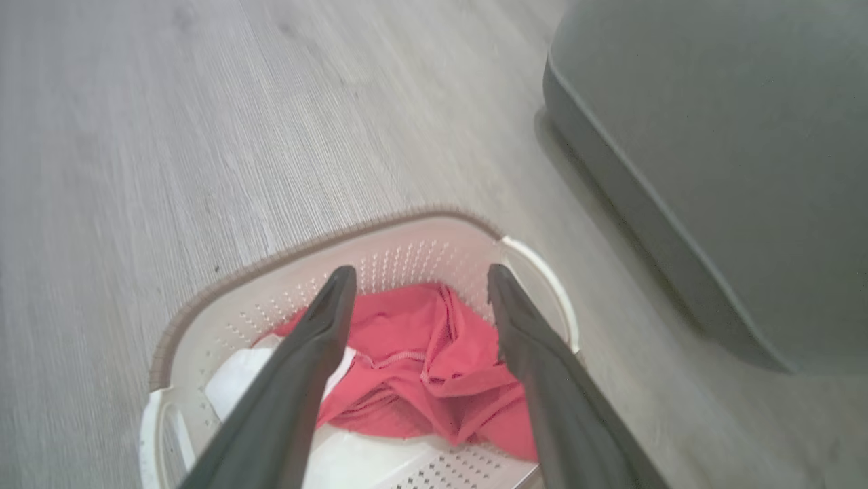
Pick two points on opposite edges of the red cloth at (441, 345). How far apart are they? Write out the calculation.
Physical size ~ 15.6 cm
Opposite edges: (427, 434), (450, 289)
Apparent size = sqrt((450 - 427)**2 + (434 - 289)**2) = 147 px
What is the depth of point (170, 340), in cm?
22.8
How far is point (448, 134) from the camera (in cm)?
57.2
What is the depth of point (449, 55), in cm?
66.6
